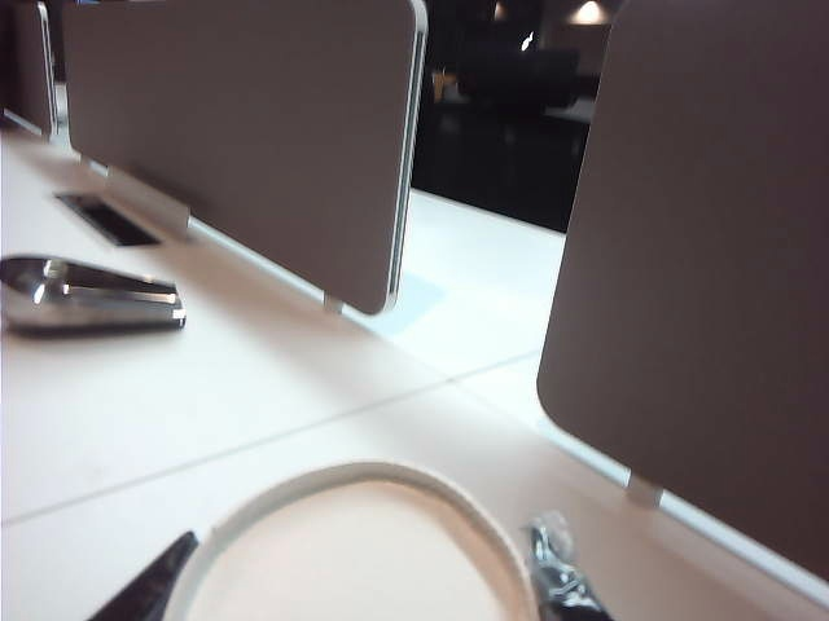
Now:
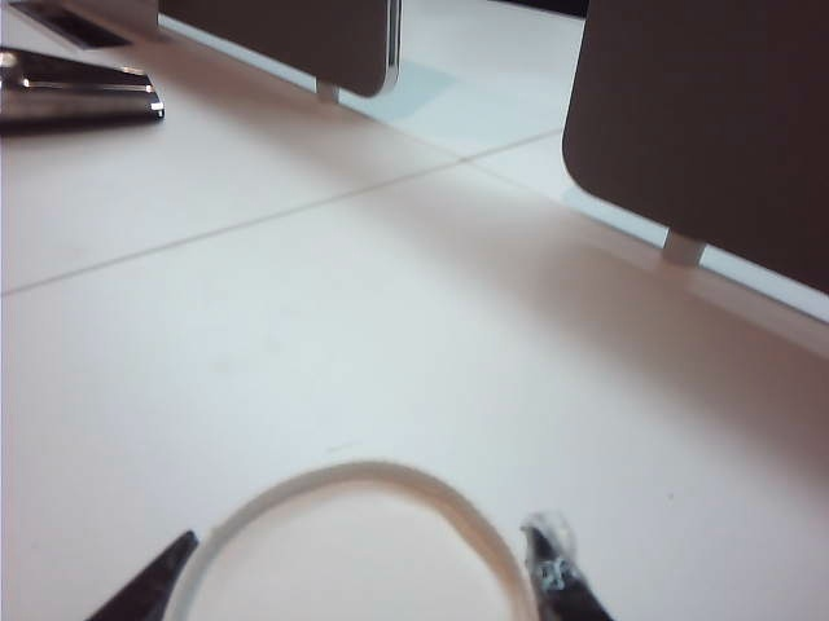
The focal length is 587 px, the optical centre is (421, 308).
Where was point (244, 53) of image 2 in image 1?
[260, 258]
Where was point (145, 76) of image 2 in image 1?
[173, 287]
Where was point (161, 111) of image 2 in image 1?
[182, 320]
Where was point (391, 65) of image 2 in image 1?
[391, 292]
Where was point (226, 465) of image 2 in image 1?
out of view
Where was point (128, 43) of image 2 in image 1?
[158, 242]
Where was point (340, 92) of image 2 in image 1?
[343, 306]
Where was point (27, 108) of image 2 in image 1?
[67, 317]
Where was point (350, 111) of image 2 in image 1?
[351, 323]
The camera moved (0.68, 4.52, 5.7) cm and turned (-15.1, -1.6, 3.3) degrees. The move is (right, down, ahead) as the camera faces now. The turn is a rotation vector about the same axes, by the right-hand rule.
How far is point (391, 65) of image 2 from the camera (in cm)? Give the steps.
Same point in image 1: (391, 292)
Lens distortion: small
Without the rotation = (391, 292) rotated by (15.1, 1.6, -3.3) degrees = (401, 134)
Parallax in y = 134 - 65 = 69 px
Pixels from centre = 134 - 308 = -174 px
Depth = (focal length * move down - pixels from centre * move ahead) / parallax = (587 * 4.52 - (-174) * 5.7) / 69 = (2653.24 - (-991.8)) / 69 = 3645.04 / 69 = 52.8 cm
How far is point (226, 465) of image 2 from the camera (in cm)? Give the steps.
Same point in image 1: out of view, so can't triangulate
Depth by eye: about 22.9 cm
